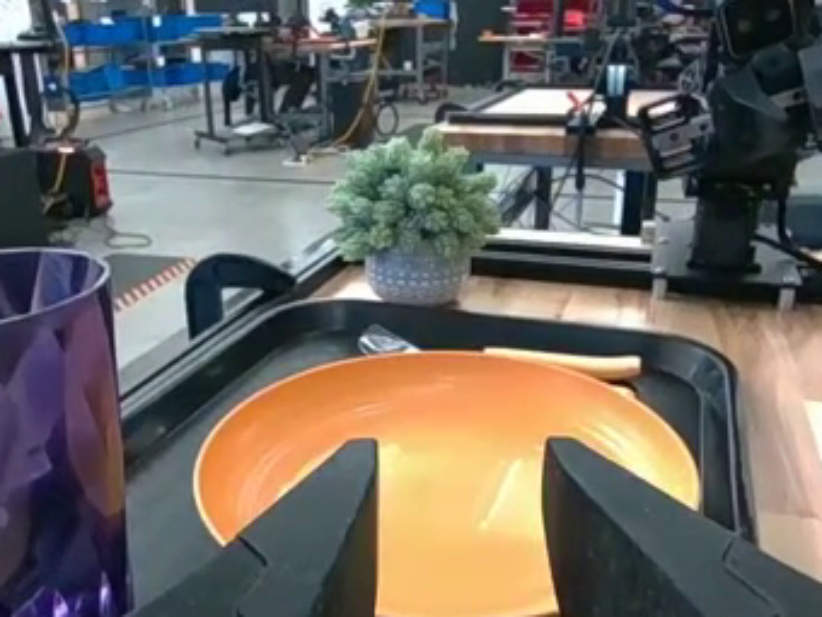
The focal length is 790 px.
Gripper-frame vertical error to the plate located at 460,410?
down 151mm
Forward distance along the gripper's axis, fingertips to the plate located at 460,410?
~348mm
